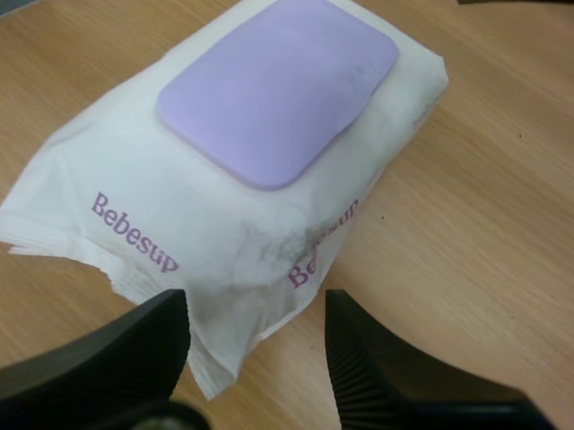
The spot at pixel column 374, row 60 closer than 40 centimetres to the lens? yes
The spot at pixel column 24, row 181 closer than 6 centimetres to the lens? no
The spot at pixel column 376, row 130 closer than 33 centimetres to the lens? yes
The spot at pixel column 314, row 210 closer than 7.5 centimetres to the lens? no
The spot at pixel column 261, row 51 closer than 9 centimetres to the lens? no
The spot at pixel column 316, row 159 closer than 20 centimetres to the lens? yes
